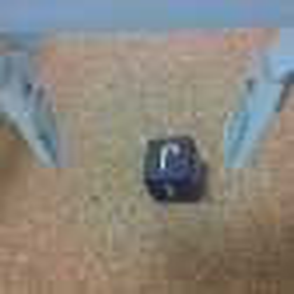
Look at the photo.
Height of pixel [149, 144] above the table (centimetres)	3
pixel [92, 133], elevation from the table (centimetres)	0
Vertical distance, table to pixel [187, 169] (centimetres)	3
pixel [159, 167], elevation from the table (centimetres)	3
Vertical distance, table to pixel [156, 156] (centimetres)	3
